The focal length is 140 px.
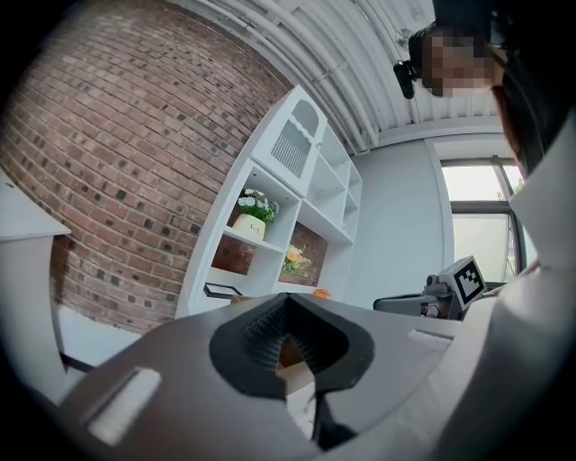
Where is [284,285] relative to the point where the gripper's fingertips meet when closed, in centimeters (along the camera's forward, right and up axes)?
(74.9, -2.6, -33.3)

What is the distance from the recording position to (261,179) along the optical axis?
0.526m

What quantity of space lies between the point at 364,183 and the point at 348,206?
25.87 inches

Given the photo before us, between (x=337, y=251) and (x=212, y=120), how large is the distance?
1300 millimetres

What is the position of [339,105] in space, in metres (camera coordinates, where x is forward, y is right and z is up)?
(1.052, 0.528, 1.238)

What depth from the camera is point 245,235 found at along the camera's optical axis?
0.440 metres

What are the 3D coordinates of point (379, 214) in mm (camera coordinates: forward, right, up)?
(1261, 958, 136)

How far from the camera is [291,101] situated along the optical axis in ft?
1.787

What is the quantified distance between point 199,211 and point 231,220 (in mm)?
209

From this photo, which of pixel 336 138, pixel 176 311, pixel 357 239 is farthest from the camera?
pixel 357 239

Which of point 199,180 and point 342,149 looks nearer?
point 199,180

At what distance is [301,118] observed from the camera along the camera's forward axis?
604 millimetres

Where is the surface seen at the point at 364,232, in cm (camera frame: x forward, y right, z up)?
(129.6, 80.1, -5.2)

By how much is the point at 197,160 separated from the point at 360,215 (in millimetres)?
1530

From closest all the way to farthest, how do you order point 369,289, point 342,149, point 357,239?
point 342,149 → point 369,289 → point 357,239

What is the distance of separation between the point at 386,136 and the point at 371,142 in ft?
0.983

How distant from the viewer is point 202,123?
556 mm

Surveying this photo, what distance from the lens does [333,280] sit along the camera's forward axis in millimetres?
1053

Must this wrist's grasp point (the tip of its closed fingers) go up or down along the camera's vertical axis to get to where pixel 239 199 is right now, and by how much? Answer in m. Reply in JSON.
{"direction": "up", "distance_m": 0.156}

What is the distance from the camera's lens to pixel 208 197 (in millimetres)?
621

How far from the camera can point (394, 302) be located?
16.0 cm

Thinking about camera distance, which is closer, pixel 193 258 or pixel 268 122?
pixel 193 258

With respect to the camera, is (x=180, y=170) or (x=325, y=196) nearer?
(x=180, y=170)

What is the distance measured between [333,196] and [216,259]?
2.950 feet

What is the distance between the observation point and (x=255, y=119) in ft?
2.517

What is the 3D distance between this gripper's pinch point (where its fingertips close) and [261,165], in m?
0.466

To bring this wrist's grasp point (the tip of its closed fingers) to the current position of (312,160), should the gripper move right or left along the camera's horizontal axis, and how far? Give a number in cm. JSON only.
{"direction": "right", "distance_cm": 12.1}
